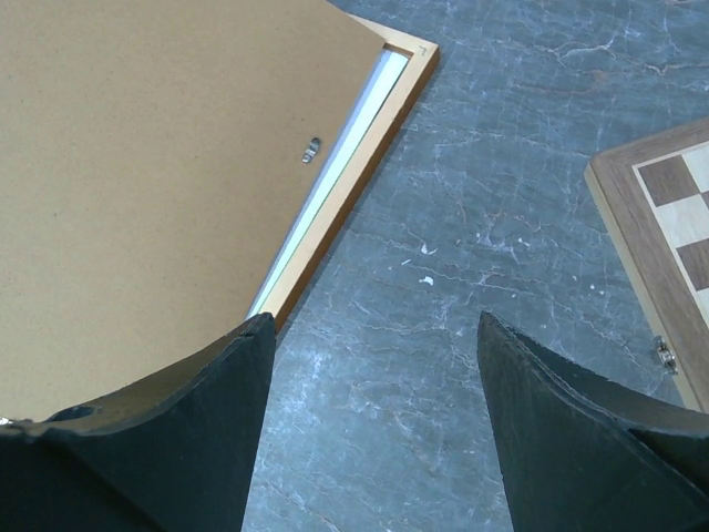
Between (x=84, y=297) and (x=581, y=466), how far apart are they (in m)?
0.363

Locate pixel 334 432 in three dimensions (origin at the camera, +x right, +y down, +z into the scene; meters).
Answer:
(-0.015, 0.122, 0.351)

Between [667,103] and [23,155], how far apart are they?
1.544 feet

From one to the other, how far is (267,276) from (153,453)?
322 mm

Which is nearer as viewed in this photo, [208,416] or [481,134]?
[208,416]

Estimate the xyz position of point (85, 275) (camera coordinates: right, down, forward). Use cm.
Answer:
(-19.3, 0.7, 35.3)

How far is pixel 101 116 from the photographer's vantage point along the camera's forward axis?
351 mm

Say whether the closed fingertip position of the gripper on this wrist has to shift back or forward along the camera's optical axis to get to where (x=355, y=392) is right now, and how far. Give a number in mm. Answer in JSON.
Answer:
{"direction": "forward", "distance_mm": 205}

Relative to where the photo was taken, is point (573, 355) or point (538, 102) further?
point (538, 102)

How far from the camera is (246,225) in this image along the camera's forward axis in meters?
0.385

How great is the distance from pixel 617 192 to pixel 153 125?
0.338m

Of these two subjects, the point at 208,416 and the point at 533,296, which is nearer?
the point at 208,416

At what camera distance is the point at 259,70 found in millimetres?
383

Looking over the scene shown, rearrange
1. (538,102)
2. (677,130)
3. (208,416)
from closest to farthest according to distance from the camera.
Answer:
(208,416) → (677,130) → (538,102)

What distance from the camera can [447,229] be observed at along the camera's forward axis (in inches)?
14.55

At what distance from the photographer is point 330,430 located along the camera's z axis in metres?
0.352

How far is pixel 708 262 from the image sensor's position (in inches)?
11.71

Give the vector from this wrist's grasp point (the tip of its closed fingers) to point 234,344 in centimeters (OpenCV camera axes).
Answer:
(-3.5, 0.1, -3.3)

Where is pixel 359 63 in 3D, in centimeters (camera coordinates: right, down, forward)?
(0.5, -17.3, 40.9)

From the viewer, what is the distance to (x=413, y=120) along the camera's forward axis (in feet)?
1.316

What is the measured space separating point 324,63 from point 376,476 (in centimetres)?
32.5

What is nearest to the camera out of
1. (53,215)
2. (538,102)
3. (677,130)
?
(677,130)

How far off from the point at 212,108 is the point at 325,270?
0.153m

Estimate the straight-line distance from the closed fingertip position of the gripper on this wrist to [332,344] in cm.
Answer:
22.4

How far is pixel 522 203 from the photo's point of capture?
361 millimetres

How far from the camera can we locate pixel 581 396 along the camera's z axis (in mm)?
81

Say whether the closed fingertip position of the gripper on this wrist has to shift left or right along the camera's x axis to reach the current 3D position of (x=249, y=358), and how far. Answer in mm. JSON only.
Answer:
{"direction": "left", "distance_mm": 33}
